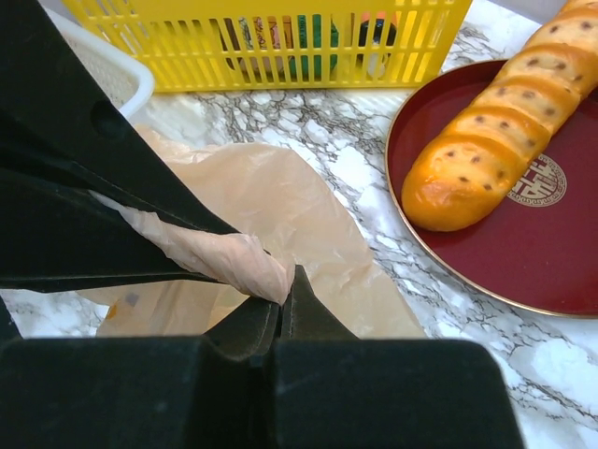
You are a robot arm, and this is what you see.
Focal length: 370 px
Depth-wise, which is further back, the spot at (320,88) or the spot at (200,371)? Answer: The spot at (320,88), it's more distant.
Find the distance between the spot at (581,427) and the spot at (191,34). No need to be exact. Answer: Roughly 500 mm.
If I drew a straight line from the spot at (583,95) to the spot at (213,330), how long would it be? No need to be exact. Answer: roughly 448 mm
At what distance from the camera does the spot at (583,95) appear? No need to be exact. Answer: 370 mm, roughly.
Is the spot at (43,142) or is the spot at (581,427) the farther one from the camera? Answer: The spot at (581,427) sits farther back.
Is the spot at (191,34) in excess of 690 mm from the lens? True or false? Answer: false
